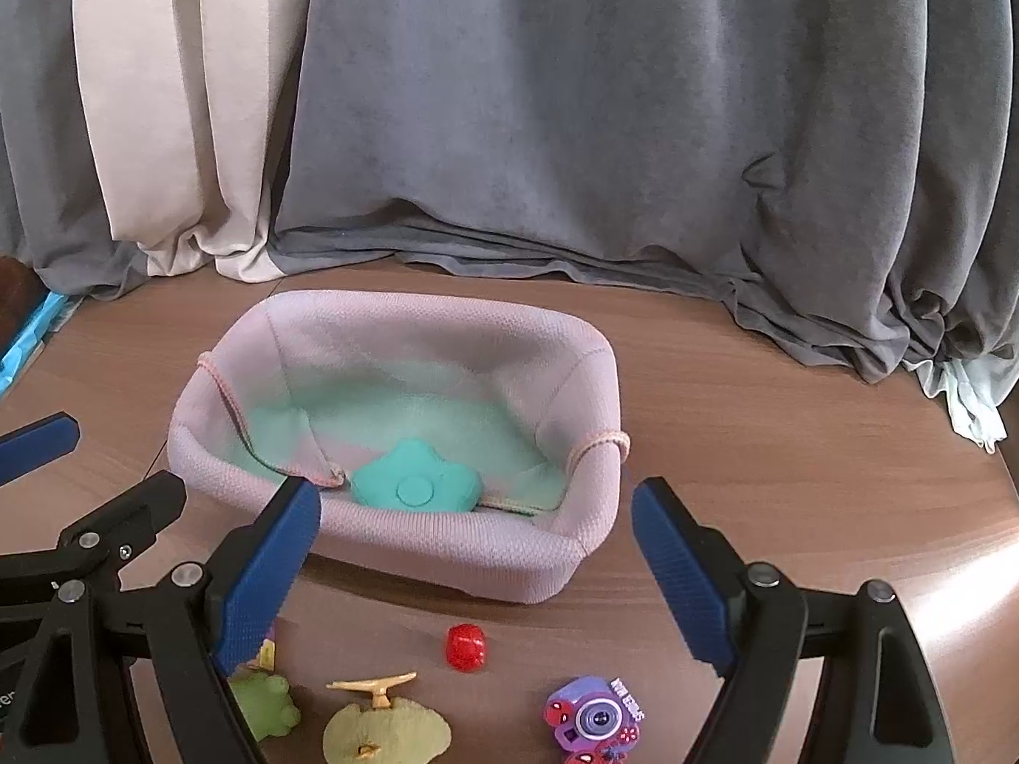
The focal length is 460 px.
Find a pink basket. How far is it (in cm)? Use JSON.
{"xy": [548, 364], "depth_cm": 25.8}
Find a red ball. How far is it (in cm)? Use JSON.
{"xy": [466, 638], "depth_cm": 20.2}
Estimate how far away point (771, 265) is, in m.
0.400
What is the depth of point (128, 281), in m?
0.497
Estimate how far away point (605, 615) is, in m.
0.235
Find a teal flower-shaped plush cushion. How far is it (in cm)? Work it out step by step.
Pixel: (409, 478)
Edge pixels: (355, 472), (480, 478)
Size in pixels = √((480 - 355)² + (478 - 472)²) = 125 px
Real size ≈ 7.6 cm
Depth = focal length · real size / size in pixels = 460 · 7.6 / 125 = 28.0 cm
